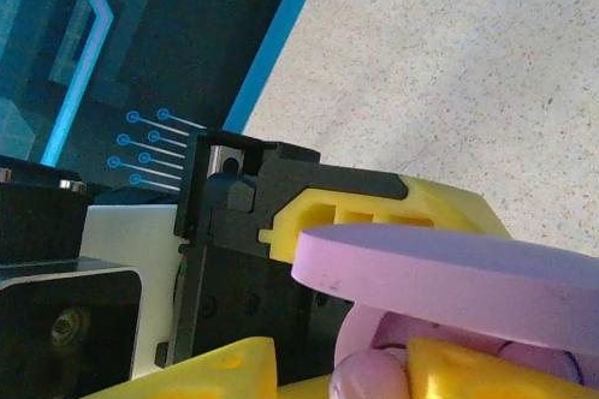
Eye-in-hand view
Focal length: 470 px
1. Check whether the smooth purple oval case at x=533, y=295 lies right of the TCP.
yep
